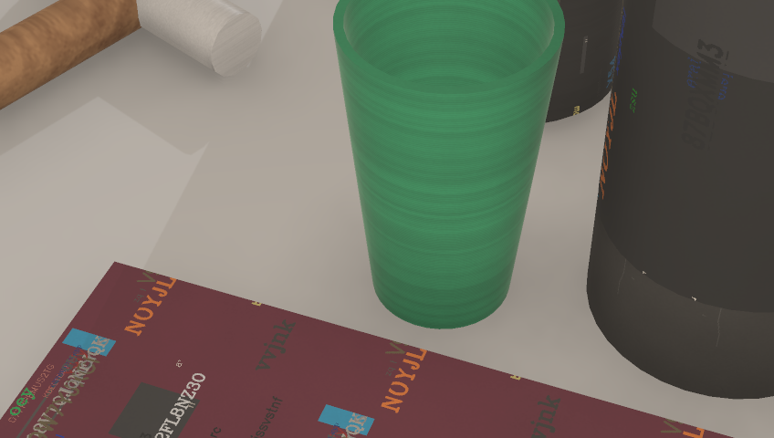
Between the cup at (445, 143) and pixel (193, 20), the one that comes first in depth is the cup at (445, 143).
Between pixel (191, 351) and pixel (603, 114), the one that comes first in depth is pixel (191, 351).
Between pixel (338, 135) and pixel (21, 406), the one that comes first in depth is pixel (21, 406).
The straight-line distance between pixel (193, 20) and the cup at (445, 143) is 18.3 cm.
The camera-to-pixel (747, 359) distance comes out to 42.8 cm.
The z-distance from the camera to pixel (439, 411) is 42.3 cm.
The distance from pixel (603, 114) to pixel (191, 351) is 19.2 cm.
